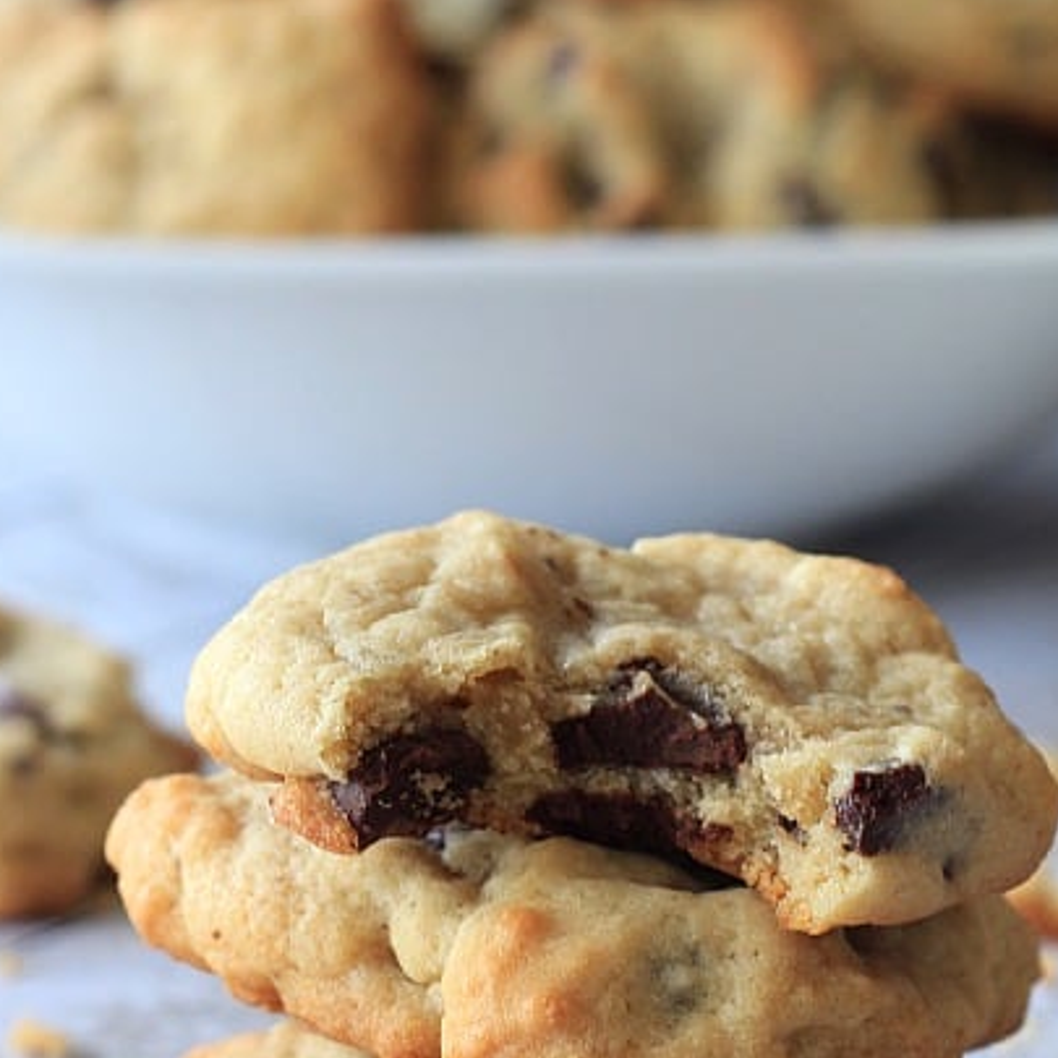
### Determine the distance from the pile of cookies @ (589, 983) to the chocolate chip @ (651, 727). [centimetres] Reply in plain English.
About 2.1cm apart.

### Find the depth of the chocolate chip @ (651, 727). [centimetres] Reply in plain English.
The camera is 38.1cm from the chocolate chip @ (651, 727).

### If I'm looking through this camera, how far away is the spot at (884, 651)? [centimetres] Reply in plain English.
I'd say 39.8cm.

### how far away is the pile of cookies @ (589, 983) from the camera in this shot
[centimetres] Reply in plain English.
Somewhere near 37.5cm.

